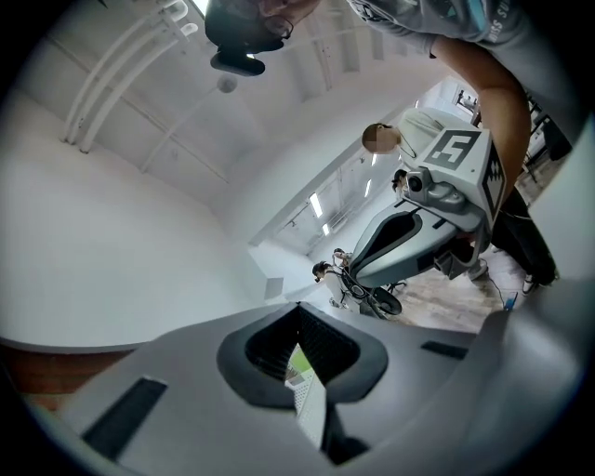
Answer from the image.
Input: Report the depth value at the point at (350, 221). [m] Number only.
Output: 5.55
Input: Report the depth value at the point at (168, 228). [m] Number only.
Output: 0.90
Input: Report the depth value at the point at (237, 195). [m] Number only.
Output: 1.77
